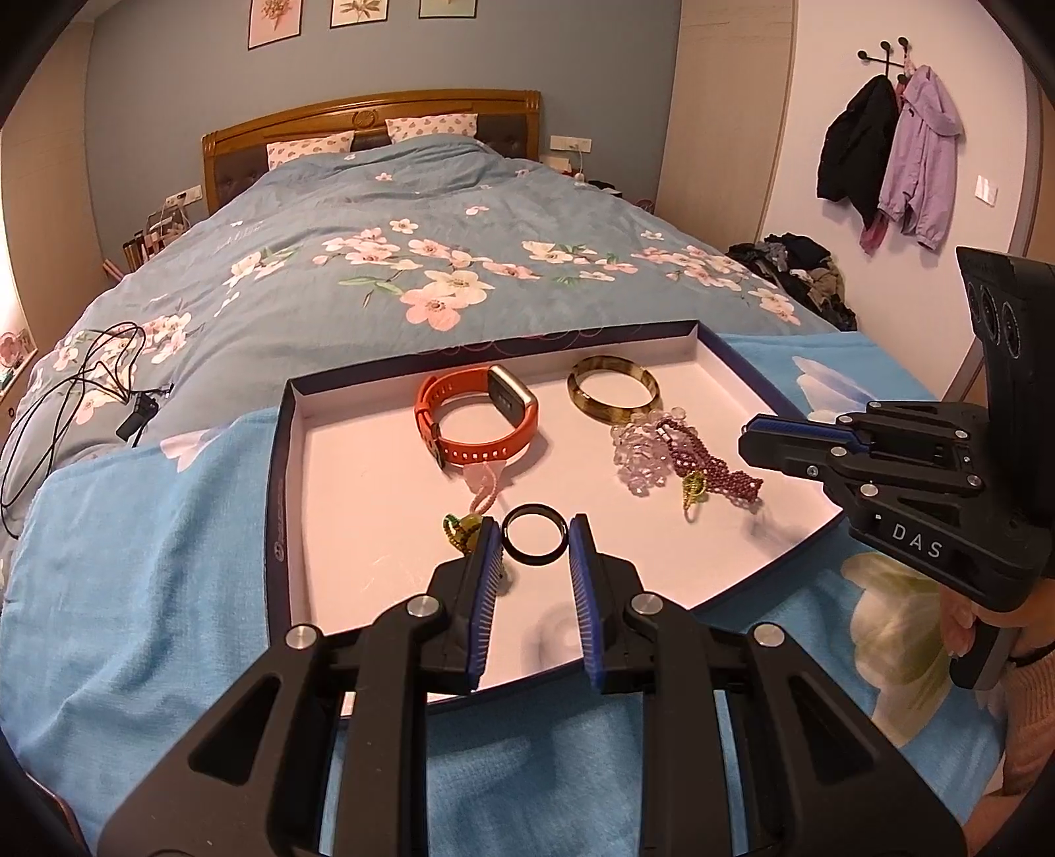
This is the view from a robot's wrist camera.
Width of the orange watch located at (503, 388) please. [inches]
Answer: ~2.5 inches
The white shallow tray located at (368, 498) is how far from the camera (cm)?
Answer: ~19.1 centimetres
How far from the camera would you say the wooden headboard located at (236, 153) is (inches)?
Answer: ~49.6 inches
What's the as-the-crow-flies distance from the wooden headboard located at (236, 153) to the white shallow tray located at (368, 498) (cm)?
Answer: ~223.9 centimetres
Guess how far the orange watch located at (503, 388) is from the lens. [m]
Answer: ~0.229 metres
